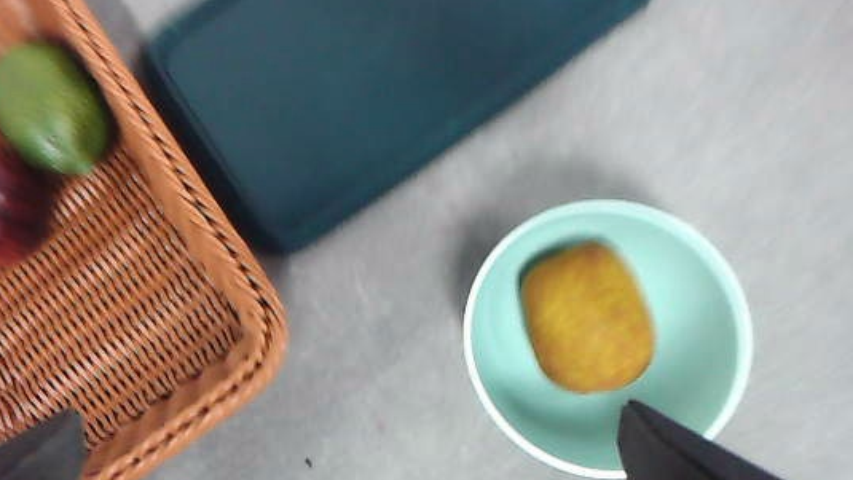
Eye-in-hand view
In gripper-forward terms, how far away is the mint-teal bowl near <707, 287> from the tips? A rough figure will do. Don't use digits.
twenty-one centimetres
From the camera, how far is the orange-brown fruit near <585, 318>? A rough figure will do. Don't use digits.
thirty-three centimetres
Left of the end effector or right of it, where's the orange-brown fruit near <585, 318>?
right
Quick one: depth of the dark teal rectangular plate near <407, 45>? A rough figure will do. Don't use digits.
forty-one centimetres
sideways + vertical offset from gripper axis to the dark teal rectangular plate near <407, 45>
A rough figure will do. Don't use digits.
right three centimetres, up four centimetres
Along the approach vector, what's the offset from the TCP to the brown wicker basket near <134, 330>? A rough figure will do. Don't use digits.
twenty-six centimetres
